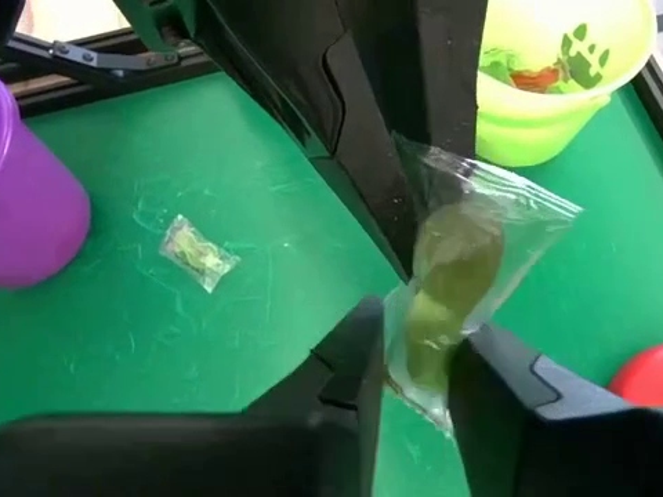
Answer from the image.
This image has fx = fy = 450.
approach-axis distance from the gripper tips to the purple cup at pixel (13, 235) ... 21cm
approach-axis distance from the gripper tips to the lime-green cup at pixel (568, 47) ... 34cm
gripper aim correction toward the lime-green cup at pixel (568, 47) ... right: 16cm and up: 8cm
the purple cup at pixel (13, 235) lateral offset from jaws ... left: 28cm
